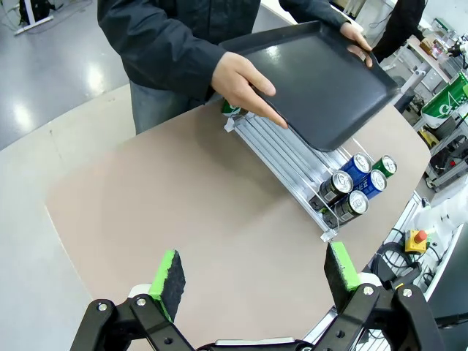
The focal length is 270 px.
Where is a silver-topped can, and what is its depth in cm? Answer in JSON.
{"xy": [338, 186], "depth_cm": 51.7}
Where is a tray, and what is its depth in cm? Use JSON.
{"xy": [329, 94], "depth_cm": 50.3}
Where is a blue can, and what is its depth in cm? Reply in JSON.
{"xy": [373, 184], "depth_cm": 52.1}
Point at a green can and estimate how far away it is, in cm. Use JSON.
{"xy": [385, 164], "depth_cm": 55.8}
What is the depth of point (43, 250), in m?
1.150
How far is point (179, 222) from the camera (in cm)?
53.8
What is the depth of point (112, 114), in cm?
163.8
